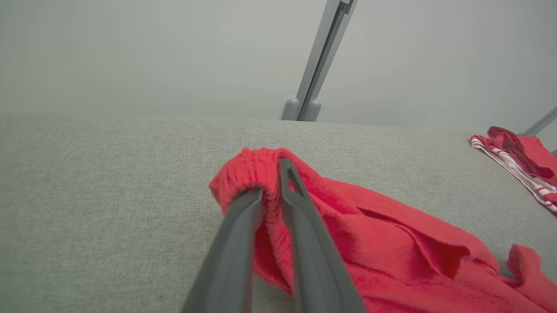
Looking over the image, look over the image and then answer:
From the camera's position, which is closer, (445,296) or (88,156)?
(445,296)

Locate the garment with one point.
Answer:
[391, 243]

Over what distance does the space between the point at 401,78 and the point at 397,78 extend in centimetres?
1.3

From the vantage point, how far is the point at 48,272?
137 mm

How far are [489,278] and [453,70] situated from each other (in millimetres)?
686

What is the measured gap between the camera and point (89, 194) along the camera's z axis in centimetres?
18.3

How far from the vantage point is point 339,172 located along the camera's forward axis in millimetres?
258

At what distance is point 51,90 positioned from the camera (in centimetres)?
47.6

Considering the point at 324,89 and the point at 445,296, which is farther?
the point at 324,89

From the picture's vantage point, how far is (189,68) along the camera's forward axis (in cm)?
49.7

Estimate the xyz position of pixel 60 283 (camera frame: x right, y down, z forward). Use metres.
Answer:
(-0.147, 0.089, 0.135)

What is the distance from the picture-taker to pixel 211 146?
0.844ft

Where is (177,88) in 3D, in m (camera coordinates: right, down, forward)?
(-0.251, -0.155, 0.528)

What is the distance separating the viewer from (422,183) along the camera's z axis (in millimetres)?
275

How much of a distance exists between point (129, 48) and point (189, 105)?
177mm

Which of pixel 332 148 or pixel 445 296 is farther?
pixel 332 148

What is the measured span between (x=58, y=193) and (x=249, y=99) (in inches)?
18.05

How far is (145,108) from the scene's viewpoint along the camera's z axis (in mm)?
550
